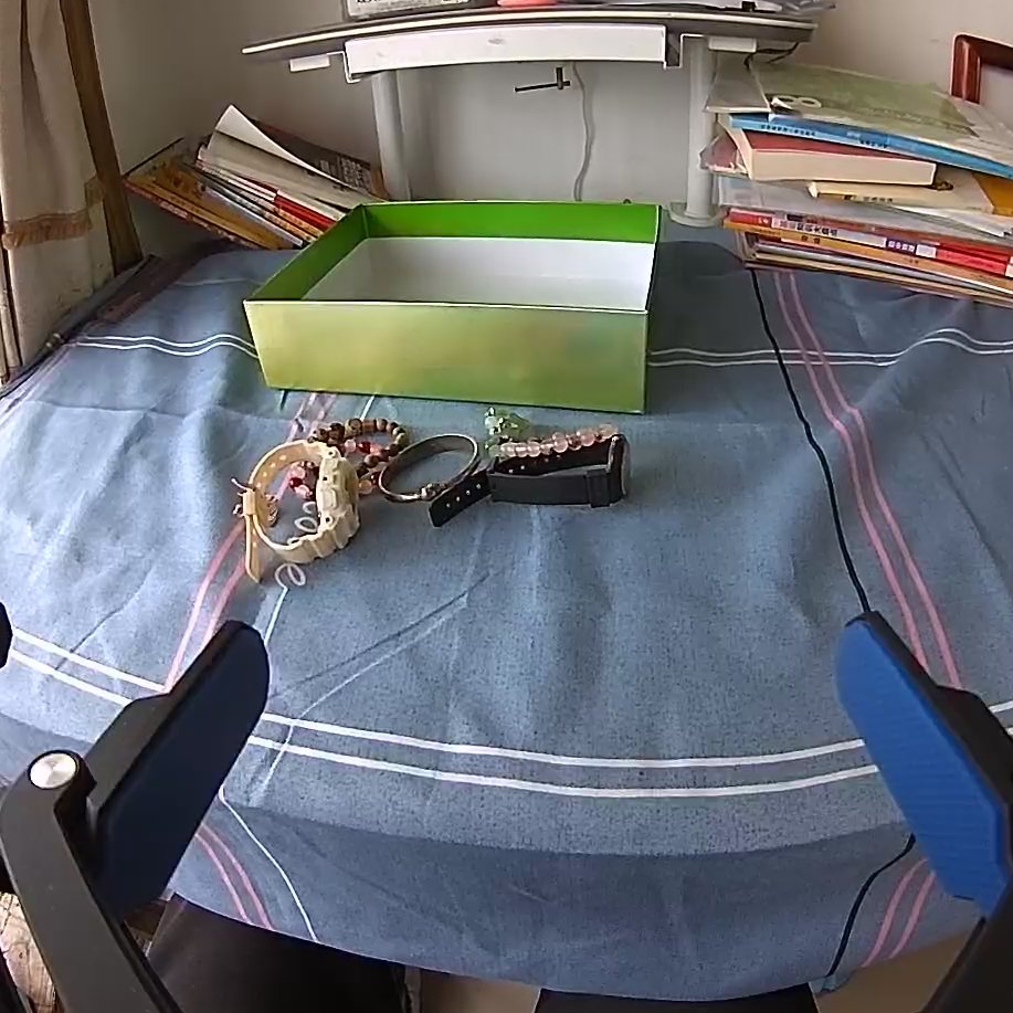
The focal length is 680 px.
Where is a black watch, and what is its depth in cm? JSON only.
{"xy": [580, 475], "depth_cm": 35.5}
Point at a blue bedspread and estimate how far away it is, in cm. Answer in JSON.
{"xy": [550, 745], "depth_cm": 25.4}
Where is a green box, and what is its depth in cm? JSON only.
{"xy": [428, 336], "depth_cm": 42.1}
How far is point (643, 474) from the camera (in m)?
0.39
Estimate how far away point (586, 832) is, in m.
0.22
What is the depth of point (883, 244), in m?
0.56
